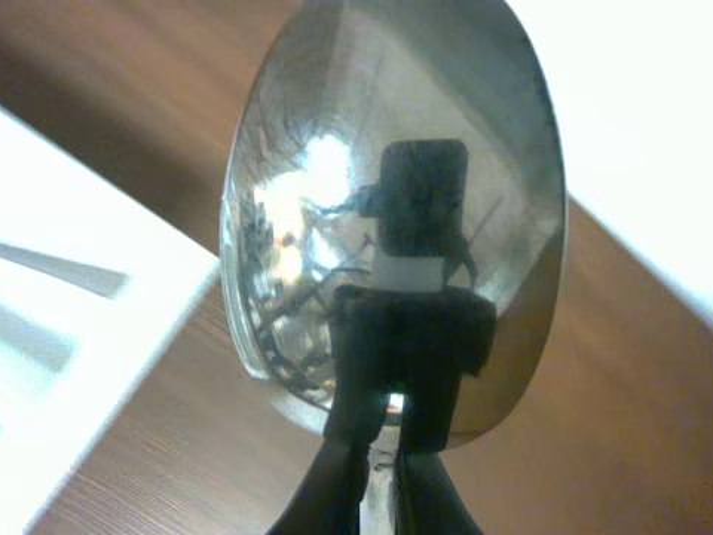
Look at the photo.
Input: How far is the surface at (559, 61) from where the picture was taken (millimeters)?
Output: Around 275 millimeters.
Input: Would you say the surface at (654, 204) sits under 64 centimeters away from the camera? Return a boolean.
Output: true
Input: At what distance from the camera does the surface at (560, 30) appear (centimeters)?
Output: Its depth is about 25.8 centimeters.
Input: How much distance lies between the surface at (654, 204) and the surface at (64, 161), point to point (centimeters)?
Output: approx 36.1 centimeters
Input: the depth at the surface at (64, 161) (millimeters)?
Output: That's 245 millimeters.
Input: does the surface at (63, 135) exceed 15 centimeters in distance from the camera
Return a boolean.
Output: true
